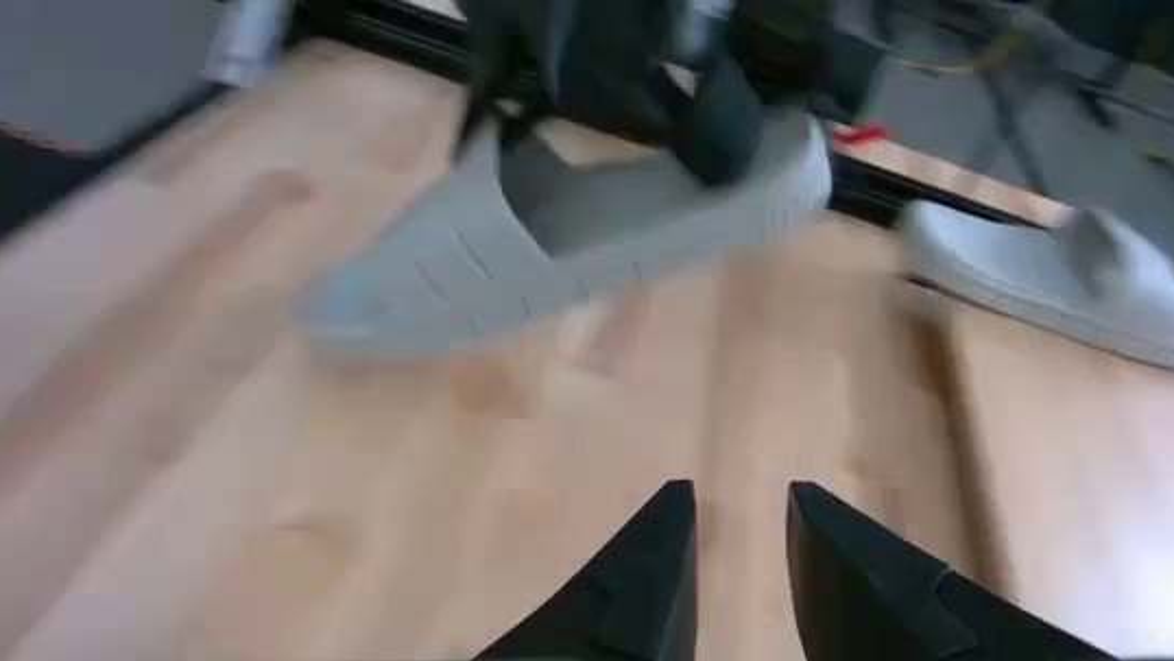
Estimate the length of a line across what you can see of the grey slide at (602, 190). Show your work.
Real size ≈ 25.5 cm
Endpoints: (301, 293), (812, 120)
Size in the image = √((812 - 301)² + (293 - 120)²) = 539 px
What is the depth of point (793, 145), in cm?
29.1
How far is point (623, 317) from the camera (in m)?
0.458
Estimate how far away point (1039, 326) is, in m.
0.506
